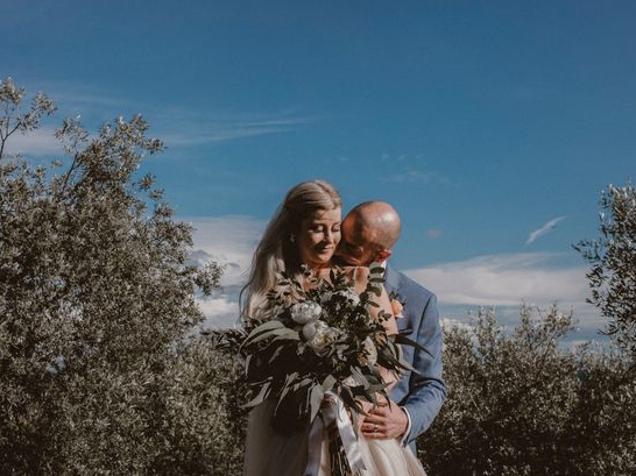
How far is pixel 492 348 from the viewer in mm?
15890

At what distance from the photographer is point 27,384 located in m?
10.9

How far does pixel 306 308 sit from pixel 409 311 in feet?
3.28

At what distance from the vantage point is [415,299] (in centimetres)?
435

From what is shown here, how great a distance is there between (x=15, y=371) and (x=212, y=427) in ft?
16.3

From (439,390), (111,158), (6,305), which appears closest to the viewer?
(439,390)

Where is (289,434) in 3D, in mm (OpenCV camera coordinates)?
(-156, 1071, 3658)

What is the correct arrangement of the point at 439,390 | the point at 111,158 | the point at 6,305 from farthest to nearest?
the point at 111,158 → the point at 6,305 → the point at 439,390

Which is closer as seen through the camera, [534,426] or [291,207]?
[291,207]

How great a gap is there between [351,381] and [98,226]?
8617 millimetres

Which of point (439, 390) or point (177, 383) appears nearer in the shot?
point (439, 390)

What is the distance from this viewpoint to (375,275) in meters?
3.72

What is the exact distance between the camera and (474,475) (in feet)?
47.5

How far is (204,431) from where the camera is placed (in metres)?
14.1

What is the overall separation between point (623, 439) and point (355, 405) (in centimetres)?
1231

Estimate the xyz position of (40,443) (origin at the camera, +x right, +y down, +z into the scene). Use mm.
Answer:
(-4577, 3395, 11050)

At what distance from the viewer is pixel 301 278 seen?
4058 mm

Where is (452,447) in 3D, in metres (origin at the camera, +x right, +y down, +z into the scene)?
(2.91, 4.53, 14.55)

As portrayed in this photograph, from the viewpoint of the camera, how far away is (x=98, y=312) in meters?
11.2

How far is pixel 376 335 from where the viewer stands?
3.69 m

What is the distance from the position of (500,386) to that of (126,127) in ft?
31.8

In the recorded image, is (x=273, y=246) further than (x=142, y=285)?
No

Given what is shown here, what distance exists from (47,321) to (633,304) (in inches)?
381
